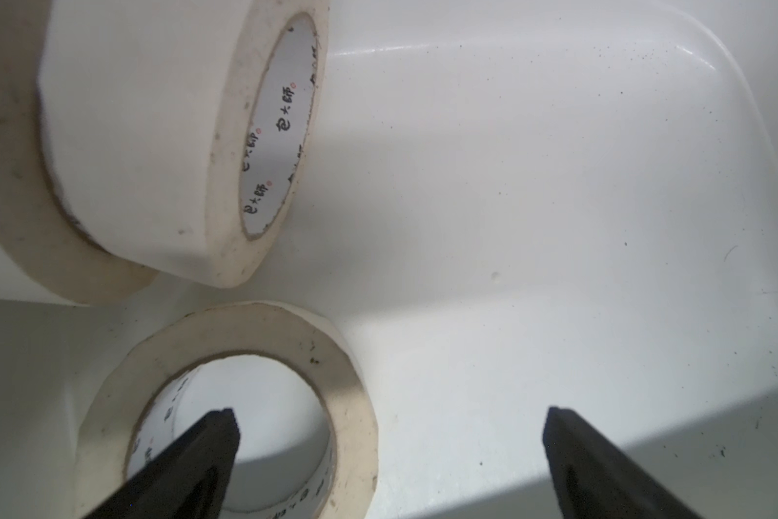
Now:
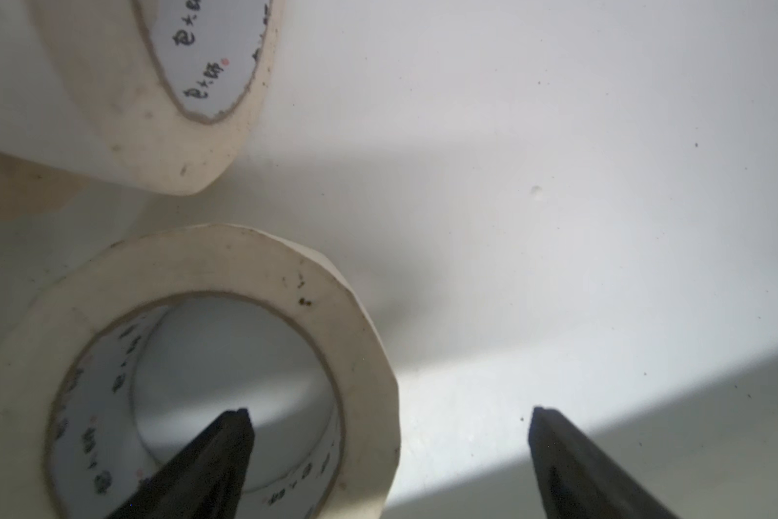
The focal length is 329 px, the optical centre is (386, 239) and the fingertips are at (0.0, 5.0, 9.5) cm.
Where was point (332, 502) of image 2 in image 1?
[324, 515]
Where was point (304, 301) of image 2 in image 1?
[313, 360]
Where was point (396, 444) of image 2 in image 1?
[375, 473]
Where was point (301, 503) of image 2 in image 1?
out of view
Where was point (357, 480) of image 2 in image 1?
[343, 500]
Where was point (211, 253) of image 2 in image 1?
[252, 323]
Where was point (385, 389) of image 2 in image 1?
[369, 429]
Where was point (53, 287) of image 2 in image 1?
[144, 343]
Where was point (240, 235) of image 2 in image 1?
[273, 311]
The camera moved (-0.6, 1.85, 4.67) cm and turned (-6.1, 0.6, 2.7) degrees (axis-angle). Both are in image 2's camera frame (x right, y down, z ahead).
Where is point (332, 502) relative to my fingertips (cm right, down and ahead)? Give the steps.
In image 1: (324, 515)
Lens distortion: small, but non-square pixels can throw off triangulation
Depth by eye ≈ 9.2 cm
Right of the camera ≈ -1.5 cm
Down from the camera ≈ 6.9 cm
From the fingertips = (right, down, depth) - fingertips = (-1.5, 6.9, 9.2) - (0.0, 5.0, 9.5) = (-1.5, 1.9, -0.3) cm
If I closed now, would that point be between the fingertips? maybe
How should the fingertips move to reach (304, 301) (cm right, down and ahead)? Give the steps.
In image 1: (313, 360)
Lens distortion: small, but non-square pixels can throw off triangulation
Depth by eye ≈ 9.2 cm
Right of the camera = (x - centre x) * depth / focal length = (304 - 386) * 9.2 / 329 = -2.3 cm
Down from the camera = (y - centre y) * depth / focal length = (301 - 239) * 9.2 / 329 = 1.7 cm
From the fingertips = (right, down, depth) - fingertips = (-2.3, 1.7, 9.2) - (0.0, 5.0, 9.5) = (-2.3, -3.3, -0.3) cm
If I closed now, would that point be between the fingertips? no
